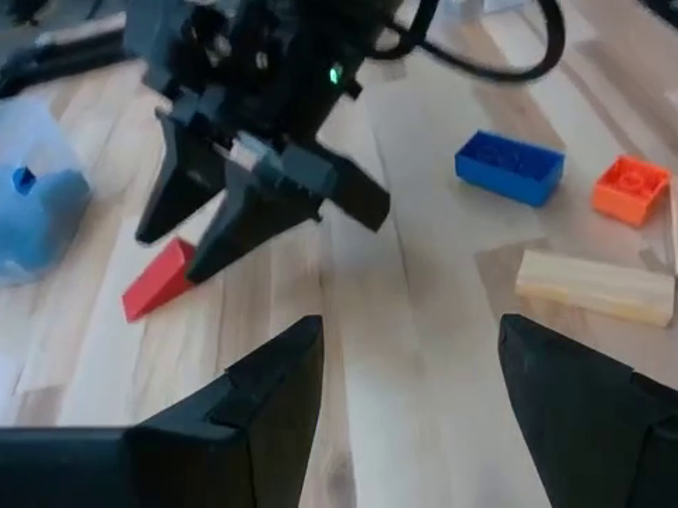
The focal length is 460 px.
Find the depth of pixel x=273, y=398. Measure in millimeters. About 69mm
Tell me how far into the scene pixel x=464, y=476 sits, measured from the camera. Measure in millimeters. About 202mm
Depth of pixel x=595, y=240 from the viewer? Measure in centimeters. About 26.4cm
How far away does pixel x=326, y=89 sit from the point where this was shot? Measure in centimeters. About 23.4cm
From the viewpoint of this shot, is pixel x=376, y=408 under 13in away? Yes
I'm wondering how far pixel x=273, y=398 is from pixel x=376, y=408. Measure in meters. About 0.176m
